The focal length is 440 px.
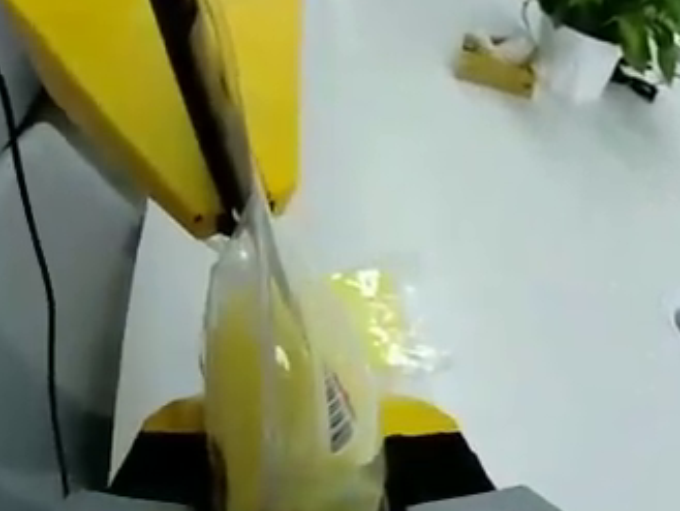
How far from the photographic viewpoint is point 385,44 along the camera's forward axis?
0.72 metres

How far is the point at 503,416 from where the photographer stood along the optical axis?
0.34 meters

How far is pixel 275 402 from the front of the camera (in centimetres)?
6.7

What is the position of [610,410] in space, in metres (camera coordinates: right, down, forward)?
(0.257, 0.154, 0.339)

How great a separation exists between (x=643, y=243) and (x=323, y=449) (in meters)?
0.55

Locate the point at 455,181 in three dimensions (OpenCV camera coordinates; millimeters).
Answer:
(141, -87, 512)

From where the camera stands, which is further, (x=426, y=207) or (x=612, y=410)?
(x=426, y=207)

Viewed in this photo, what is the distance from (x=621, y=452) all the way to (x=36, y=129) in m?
0.63

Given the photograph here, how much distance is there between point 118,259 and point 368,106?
15.60 inches

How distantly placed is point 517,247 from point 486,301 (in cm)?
8.3

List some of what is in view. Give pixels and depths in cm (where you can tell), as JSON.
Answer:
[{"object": "white table", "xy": [569, 228], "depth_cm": 47.1}, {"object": "clear plastic bag", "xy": [282, 437]}, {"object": "white chair", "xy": [19, 392], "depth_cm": 28.3}]

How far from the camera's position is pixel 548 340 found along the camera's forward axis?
1.271 ft

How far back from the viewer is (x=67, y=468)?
30.7 cm

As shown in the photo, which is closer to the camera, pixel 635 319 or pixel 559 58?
pixel 635 319

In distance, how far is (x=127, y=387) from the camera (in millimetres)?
347

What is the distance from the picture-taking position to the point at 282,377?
67 millimetres

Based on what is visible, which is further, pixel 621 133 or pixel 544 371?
pixel 621 133

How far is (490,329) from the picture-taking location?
395 mm
